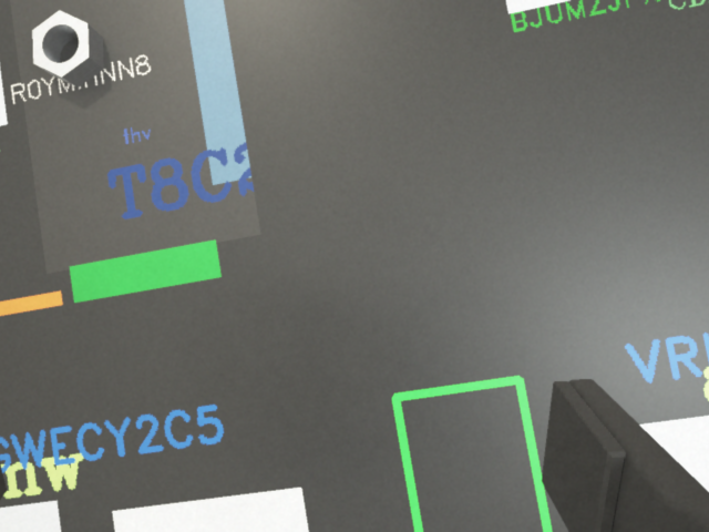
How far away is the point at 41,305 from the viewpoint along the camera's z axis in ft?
0.600

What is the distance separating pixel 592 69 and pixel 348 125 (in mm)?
76

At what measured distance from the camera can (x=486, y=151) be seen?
0.177 m

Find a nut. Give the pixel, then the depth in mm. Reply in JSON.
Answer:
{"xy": [55, 41], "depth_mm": 182}

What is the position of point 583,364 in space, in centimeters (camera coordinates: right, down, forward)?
(6.8, 2.9, 17.3)

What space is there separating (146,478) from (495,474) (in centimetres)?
11.1

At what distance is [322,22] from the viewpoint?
0.182m

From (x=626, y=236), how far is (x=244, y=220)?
4.61 inches

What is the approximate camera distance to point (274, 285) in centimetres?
17.9

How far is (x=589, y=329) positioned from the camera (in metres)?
0.173

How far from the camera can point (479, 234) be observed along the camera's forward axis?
0.577 ft

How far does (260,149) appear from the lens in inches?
7.13

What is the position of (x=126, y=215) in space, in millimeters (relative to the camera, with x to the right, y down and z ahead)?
(-76, -17, 183)

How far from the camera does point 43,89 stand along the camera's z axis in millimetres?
186

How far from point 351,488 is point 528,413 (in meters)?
0.059
